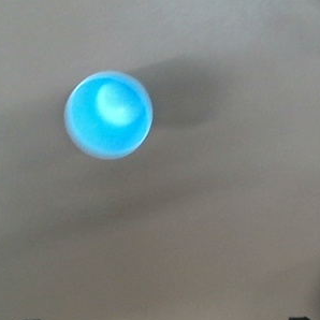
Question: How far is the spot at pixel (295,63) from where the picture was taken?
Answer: ~0.439 meters.

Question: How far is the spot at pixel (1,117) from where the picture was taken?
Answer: ~0.478 meters.

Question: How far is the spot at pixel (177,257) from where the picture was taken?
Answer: ~0.517 meters.

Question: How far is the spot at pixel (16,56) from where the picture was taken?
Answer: ~0.457 meters.

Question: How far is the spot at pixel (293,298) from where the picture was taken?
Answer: ~0.525 meters.

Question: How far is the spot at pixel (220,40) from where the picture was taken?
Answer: ~0.438 meters.

